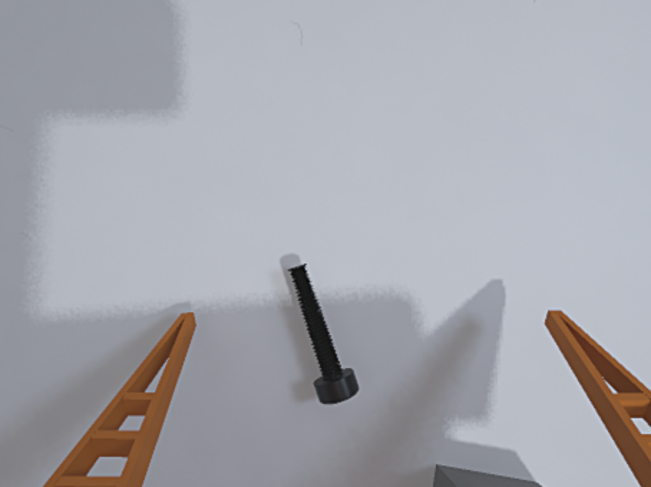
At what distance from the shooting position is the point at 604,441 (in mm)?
139

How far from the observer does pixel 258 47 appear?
5.29 inches

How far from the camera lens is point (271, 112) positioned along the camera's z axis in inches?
5.25

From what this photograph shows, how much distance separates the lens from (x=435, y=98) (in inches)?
5.53

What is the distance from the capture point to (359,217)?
13.4 centimetres

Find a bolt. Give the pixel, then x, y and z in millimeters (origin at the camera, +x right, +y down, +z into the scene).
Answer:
(334, 377), at (2, 35, 121)

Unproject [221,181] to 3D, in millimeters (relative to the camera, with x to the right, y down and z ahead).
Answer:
(-30, -18, 130)

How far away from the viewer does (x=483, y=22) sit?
0.145m

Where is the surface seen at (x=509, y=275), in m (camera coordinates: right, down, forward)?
(0.055, 0.009, 0.139)

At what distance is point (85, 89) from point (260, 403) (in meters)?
0.102

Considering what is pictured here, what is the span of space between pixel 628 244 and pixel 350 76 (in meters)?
0.100

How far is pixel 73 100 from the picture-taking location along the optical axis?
0.126 meters

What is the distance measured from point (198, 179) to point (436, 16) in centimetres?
9.1

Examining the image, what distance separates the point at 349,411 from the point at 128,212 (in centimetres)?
8.3

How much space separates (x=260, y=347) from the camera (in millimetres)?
128
